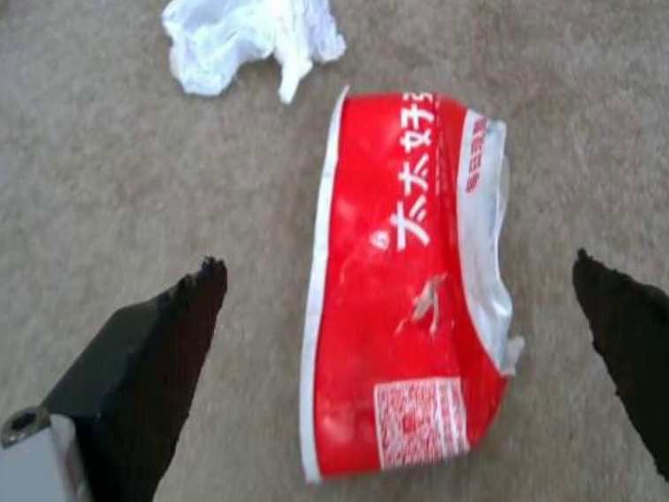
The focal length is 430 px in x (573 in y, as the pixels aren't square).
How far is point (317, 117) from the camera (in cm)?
26.4
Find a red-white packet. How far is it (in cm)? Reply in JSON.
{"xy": [407, 284], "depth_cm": 20.4}
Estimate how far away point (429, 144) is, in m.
0.229
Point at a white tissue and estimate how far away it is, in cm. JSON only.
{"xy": [247, 24], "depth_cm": 25.9}
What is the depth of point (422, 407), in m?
0.176
